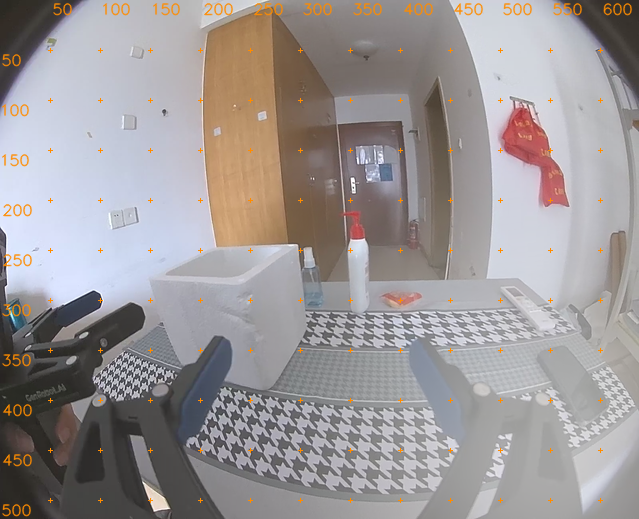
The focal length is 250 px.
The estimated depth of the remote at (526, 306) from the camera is 35.1 centimeters.
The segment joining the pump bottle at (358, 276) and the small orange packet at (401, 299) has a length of 10.1 centimeters.
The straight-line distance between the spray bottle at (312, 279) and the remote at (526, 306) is 45.1 centimeters.
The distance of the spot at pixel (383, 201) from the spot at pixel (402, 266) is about 124.8 centimeters.
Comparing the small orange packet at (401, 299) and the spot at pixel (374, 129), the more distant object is the spot at pixel (374, 129).
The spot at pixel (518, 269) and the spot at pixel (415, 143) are 273.2 centimeters apart.
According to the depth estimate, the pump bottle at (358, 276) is 44.0 centimeters from the camera.
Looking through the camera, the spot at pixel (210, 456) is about 18.5 centimeters away.
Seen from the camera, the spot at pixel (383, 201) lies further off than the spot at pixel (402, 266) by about 73.4 centimeters.
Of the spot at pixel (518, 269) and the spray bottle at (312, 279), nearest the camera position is the spray bottle at (312, 279).
